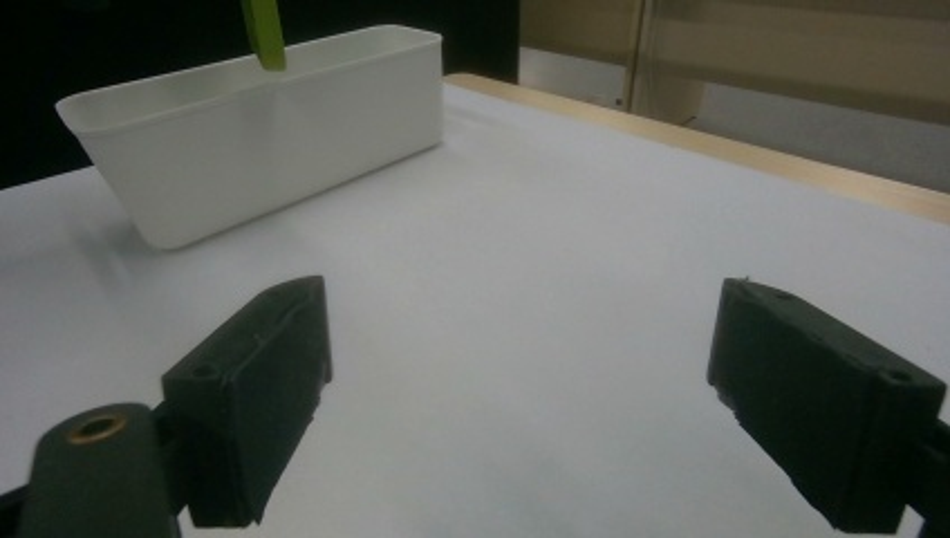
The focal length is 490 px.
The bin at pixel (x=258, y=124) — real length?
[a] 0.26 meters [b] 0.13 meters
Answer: a
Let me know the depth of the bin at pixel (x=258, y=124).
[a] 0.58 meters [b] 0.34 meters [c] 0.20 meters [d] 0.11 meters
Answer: b
